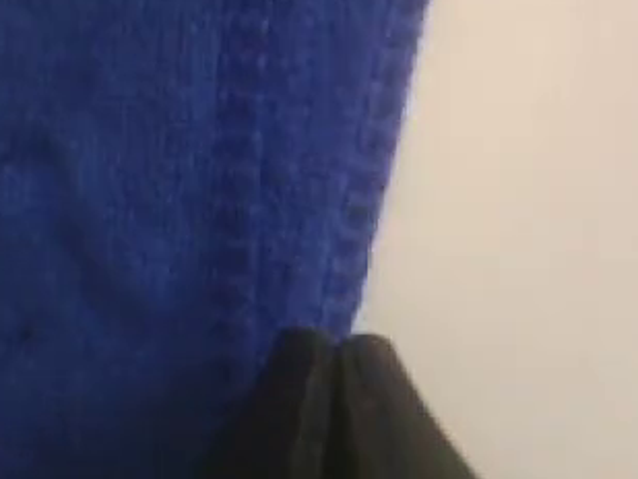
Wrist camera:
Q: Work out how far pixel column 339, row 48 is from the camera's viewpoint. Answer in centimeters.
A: The camera is 12.4 centimeters from pixel column 339, row 48.
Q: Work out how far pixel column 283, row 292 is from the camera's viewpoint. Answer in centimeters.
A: The camera is 12.6 centimeters from pixel column 283, row 292.
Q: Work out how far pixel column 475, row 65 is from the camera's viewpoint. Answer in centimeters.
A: The camera is 13.7 centimeters from pixel column 475, row 65.
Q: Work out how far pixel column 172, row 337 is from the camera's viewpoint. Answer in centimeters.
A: The camera is 12.6 centimeters from pixel column 172, row 337.
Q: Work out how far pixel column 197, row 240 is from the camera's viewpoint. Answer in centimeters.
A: The camera is 12.4 centimeters from pixel column 197, row 240.
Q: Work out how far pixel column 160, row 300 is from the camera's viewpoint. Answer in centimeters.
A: The camera is 12.5 centimeters from pixel column 160, row 300.
